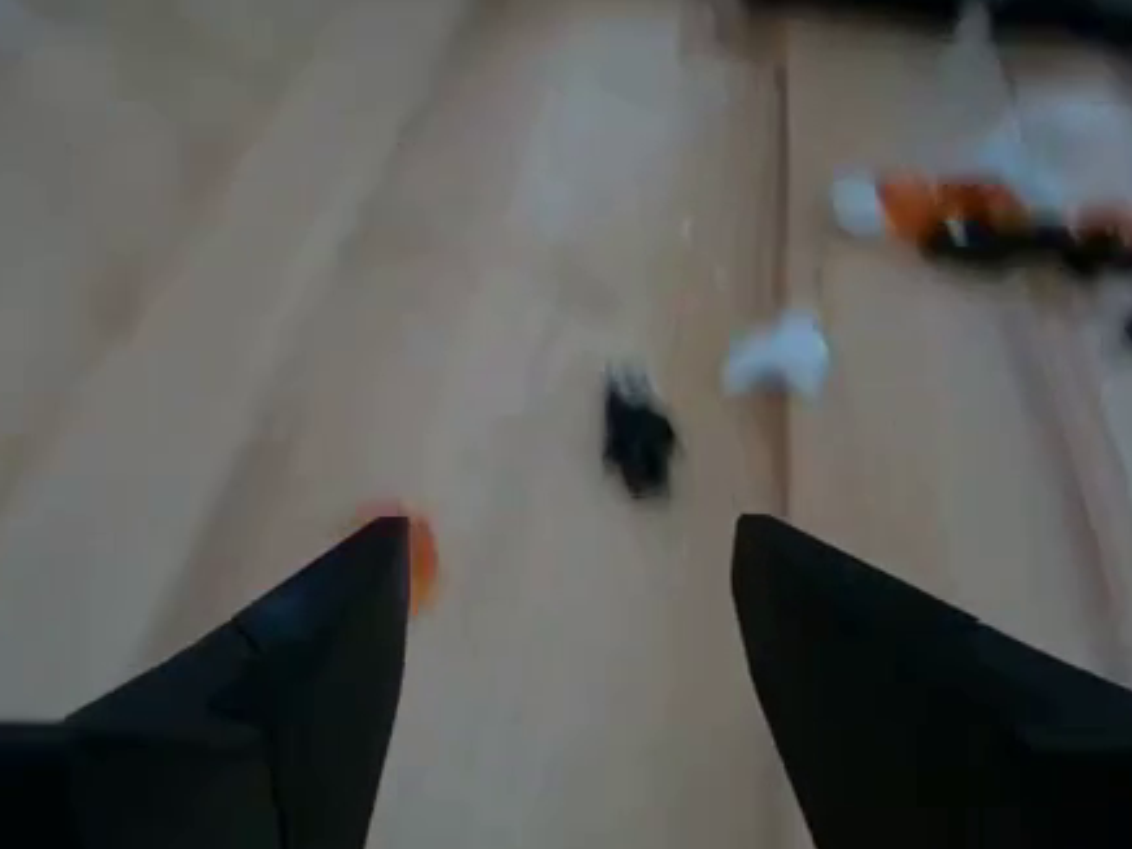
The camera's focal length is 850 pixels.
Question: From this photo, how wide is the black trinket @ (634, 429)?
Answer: Roughly 18 millimeters

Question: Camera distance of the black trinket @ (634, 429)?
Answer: Roughly 216 millimeters

